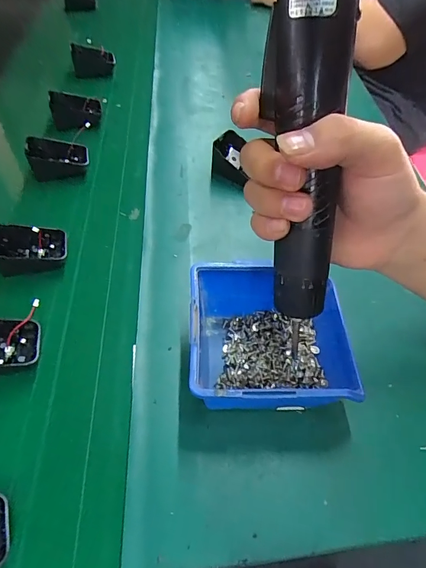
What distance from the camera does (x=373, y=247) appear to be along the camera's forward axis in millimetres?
232

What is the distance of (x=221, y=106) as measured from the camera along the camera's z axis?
58.1cm

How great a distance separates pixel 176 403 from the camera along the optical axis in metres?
0.296

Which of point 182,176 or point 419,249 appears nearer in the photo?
point 419,249

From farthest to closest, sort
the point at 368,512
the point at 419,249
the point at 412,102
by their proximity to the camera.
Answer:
the point at 412,102 > the point at 368,512 > the point at 419,249

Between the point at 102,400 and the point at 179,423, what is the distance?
0.091 metres

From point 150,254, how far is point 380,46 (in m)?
0.579

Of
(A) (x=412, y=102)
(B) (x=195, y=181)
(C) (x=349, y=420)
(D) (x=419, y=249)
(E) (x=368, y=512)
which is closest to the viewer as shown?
(D) (x=419, y=249)

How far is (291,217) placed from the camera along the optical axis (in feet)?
0.679

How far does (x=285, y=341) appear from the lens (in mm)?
323

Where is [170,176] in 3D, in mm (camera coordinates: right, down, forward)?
(-52, -132, 473)

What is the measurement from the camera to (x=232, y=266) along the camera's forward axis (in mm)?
310

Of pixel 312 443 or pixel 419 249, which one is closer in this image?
pixel 419 249

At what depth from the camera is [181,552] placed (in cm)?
24.3

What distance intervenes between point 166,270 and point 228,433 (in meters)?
0.170

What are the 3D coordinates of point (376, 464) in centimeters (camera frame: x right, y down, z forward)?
(11.9, 13.2, 28.1)

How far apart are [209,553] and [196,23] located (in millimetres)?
844

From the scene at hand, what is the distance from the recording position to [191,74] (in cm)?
64.1

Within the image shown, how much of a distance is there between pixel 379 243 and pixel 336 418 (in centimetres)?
14.4

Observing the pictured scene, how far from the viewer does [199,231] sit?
415 millimetres

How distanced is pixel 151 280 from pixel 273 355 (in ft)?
0.457

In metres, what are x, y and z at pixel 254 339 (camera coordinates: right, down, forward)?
(0.036, 0.048, 0.331)

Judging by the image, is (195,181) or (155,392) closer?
(155,392)
